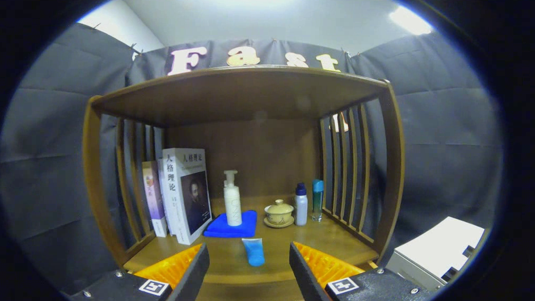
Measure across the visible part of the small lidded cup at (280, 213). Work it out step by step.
True size ≈ 7.4 cm
Edges: (265, 213), (292, 213)
Size in the image = 292 − 265 = 27 px
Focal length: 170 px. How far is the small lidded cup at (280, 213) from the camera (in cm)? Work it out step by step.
Distance = focal length × true size / size in the image = 170 × 7.4 / 27 = 46.6 cm
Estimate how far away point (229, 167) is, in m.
0.559
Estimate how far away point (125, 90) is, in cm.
19.7
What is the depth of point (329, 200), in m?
0.520
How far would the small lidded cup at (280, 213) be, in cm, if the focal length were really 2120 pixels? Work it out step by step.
Distance = focal length × true size / size in the image = 2120 × 7.4 / 27 = 581.0 cm
